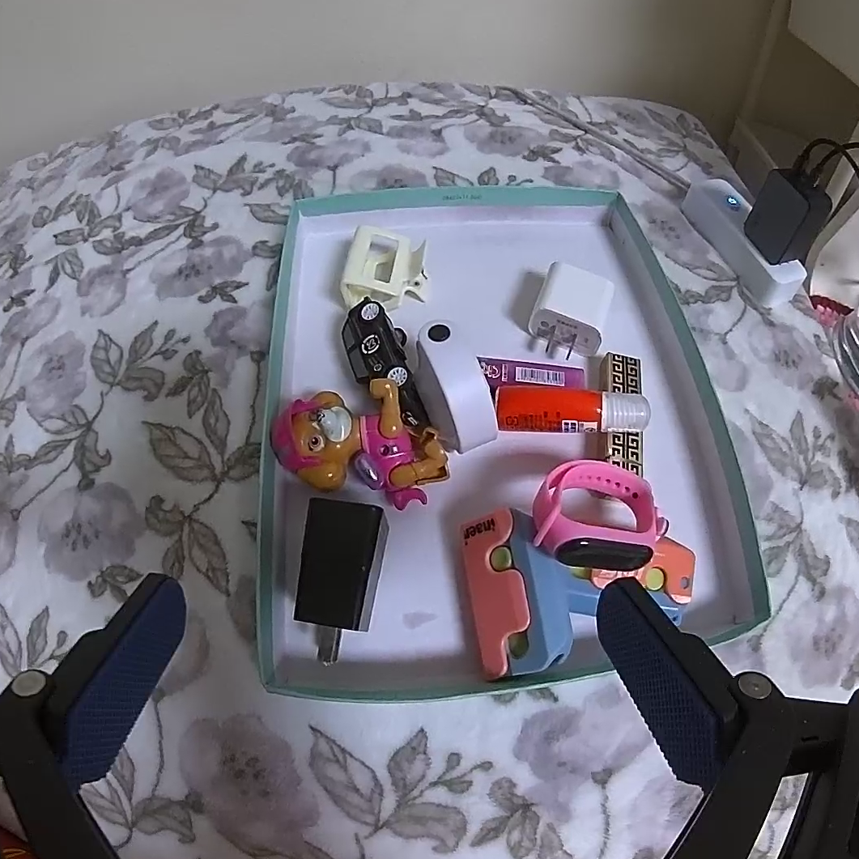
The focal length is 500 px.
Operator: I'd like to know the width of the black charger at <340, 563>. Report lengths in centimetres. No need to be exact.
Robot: 3 cm, roughly.
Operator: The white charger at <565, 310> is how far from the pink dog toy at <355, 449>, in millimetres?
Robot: Roughly 136 mm in a straight line.
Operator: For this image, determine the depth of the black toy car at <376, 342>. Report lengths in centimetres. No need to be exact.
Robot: I'd estimate 24 cm.
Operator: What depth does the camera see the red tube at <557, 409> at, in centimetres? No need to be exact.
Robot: 22 cm, roughly.
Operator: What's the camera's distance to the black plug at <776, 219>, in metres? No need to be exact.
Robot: 0.24 m.
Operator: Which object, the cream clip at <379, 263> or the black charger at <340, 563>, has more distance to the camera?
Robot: The cream clip is further.
